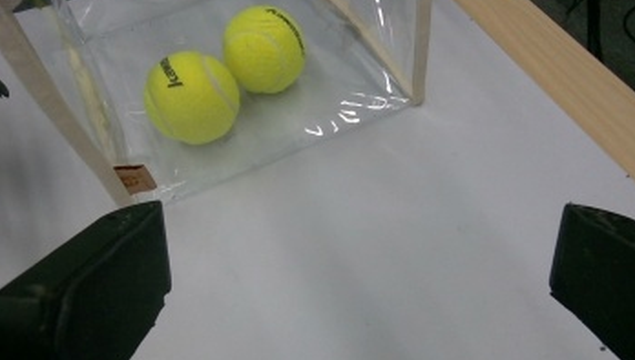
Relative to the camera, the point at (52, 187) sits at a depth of 301mm.
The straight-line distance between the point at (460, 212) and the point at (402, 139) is 74mm.
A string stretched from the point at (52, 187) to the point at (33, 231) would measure 35mm.
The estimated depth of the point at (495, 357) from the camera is 237mm.
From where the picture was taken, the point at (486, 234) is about 277mm away.
